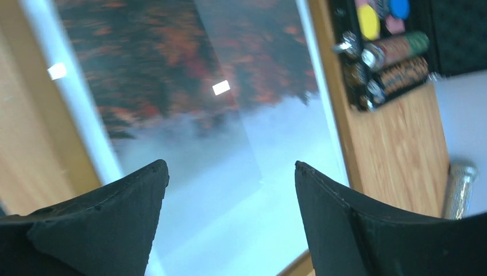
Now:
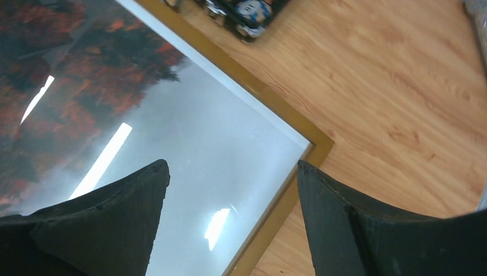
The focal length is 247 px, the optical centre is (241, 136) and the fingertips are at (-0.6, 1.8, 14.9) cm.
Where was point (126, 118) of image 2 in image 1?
[260, 110]
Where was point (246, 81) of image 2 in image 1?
[344, 137]
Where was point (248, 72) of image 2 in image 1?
[348, 131]
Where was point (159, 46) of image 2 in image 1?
[308, 70]
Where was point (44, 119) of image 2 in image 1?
[202, 64]
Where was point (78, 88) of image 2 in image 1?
[241, 58]
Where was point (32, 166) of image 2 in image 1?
[169, 100]
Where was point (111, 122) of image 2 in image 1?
[249, 105]
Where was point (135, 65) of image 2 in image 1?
[287, 71]
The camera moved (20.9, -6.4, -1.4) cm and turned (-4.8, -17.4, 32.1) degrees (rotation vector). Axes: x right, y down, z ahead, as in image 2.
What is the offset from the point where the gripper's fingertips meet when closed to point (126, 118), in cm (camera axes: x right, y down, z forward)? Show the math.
Match in image 1: (260, 110)
Lens distortion: small
With the camera's turn undone = (260, 110) rotated by (4.8, 17.4, -32.1) degrees = (312, 59)
Shift in x = 312 - 126 = 186 px
Pixels from centre = 312 - 241 = 71 px
Depth = (focal length * move right - pixels from centre * move ahead) / shift = (247 * 20.9 - 71 * (-1.4)) / 186 = (5162.3 - (-99.4)) / 186 = 5261.7 / 186 = 28.3 cm
Right of the camera = (x - centre x) * depth / focal length = (126 - 241) * 28.3 / 247 = -13.2 cm
Down from the camera = (y - centre y) * depth / focal length = (118 - 136) * 28.3 / 247 = -2.1 cm
From the fingertips = (right, down, depth) - fingertips = (-13.2, -2.1, 28.3) - (-0.6, 1.8, 14.9) = (-12.6, -3.9, 13.4) cm
Is that point where the fingertips would close? no
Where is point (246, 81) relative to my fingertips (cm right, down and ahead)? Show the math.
Match in image 1: (344, 137)
Lens distortion: small
With the camera's turn undone = (344, 137) rotated by (4.8, 17.4, -32.1) degrees = (420, 25)
Shift in x = 420 - 246 = 174 px
Pixels from centre = 420 - 241 = 179 px
Depth = (focal length * move right - pixels from centre * move ahead) / shift = (247 * 20.9 - 179 * (-1.4)) / 174 = (5162.3 - (-250.6)) / 174 = 5412.9 / 174 = 31.1 cm
Right of the camera = (x - centre x) * depth / focal length = (246 - 241) * 31.1 / 247 = 0.6 cm
Down from the camera = (y - centre y) * depth / focal length = (81 - 136) * 31.1 / 247 = -6.9 cm
From the fingertips = (right, down, depth) - fingertips = (0.6, -6.9, 31.1) - (-0.6, 1.8, 14.9) = (1.2, -8.7, 16.2) cm
Is that point where the fingertips would close? no
